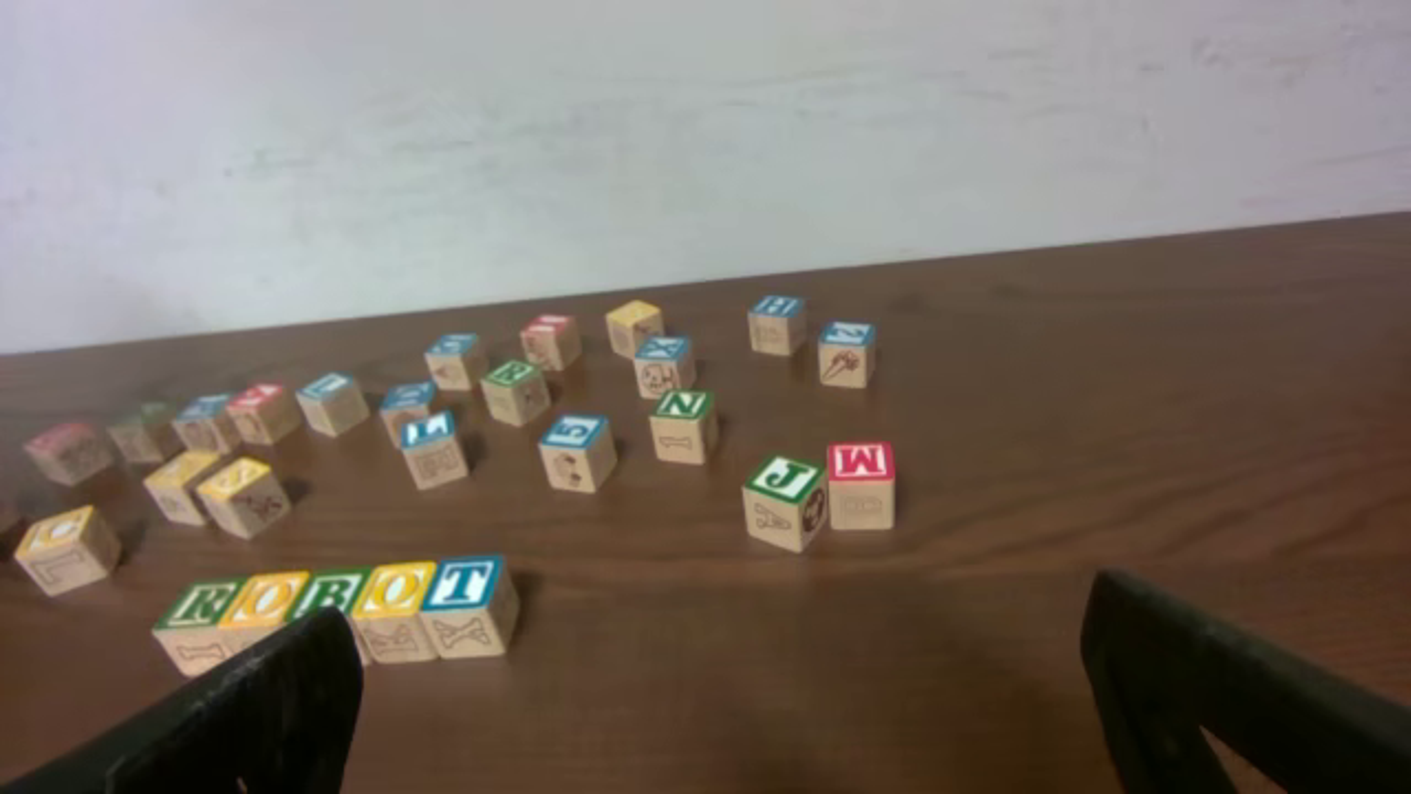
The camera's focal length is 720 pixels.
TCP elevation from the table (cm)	16.6
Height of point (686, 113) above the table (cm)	13.8
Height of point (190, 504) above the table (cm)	1.6
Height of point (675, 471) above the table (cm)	0.0
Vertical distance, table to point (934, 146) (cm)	9.2
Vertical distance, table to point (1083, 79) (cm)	12.7
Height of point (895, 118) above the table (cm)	11.6
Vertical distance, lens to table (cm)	24.5
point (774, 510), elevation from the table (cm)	2.2
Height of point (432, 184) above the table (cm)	10.9
